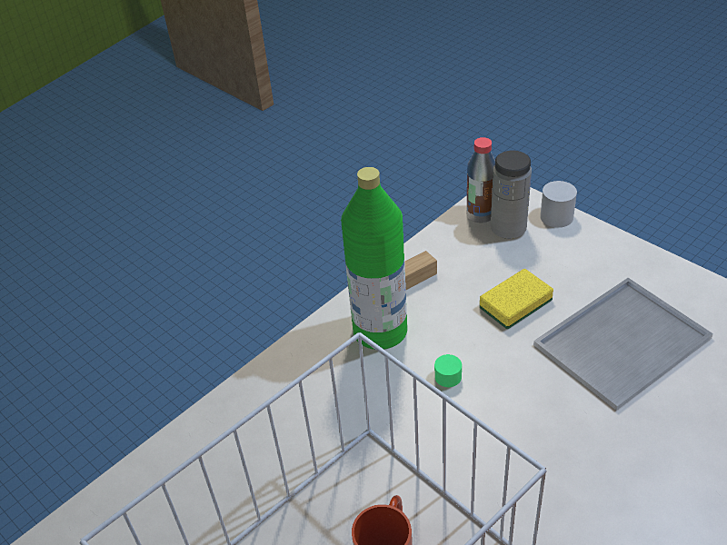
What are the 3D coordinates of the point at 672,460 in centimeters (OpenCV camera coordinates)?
(42.0, 25.5, 115.9)

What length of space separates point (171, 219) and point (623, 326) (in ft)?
6.104

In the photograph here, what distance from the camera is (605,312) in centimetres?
136.2

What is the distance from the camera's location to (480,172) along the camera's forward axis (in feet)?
4.830

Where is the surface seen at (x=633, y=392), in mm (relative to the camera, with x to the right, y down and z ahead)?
(392, 174, 1233)

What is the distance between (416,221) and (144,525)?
175.9 centimetres

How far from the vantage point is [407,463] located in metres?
1.176

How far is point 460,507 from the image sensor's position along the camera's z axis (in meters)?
1.122

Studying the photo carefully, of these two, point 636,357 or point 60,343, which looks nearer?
point 636,357

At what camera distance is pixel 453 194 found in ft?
9.335

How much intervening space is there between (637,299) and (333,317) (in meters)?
0.495

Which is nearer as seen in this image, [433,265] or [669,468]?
[669,468]

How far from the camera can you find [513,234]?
149.7 centimetres

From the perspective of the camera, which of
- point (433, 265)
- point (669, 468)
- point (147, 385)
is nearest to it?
point (669, 468)

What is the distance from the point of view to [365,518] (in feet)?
3.350

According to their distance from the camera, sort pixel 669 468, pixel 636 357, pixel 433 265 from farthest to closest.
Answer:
pixel 433 265 > pixel 636 357 > pixel 669 468

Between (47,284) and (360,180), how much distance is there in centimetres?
179.6

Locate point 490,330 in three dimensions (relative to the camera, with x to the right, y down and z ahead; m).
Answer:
(0.202, 0.092, 1.354)

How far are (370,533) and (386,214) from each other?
423 millimetres

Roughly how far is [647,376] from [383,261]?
1.415 feet

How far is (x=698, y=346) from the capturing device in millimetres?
1294

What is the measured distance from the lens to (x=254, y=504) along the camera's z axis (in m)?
1.098
